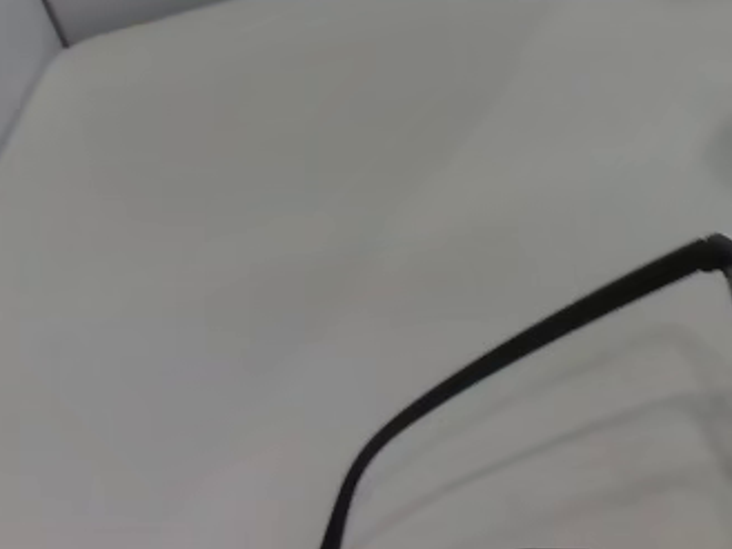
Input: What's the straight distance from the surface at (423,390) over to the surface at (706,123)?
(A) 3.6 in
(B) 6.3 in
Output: (B) 6.3 in
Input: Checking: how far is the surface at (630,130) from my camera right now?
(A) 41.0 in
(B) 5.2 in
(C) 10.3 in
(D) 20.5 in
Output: (D) 20.5 in
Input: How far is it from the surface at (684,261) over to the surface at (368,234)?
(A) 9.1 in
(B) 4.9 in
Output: (B) 4.9 in
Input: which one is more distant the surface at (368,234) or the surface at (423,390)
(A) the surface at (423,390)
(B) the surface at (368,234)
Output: (B) the surface at (368,234)
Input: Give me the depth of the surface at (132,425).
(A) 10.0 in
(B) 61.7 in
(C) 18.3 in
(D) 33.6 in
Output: (C) 18.3 in
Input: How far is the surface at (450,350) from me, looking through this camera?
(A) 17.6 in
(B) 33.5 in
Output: (A) 17.6 in
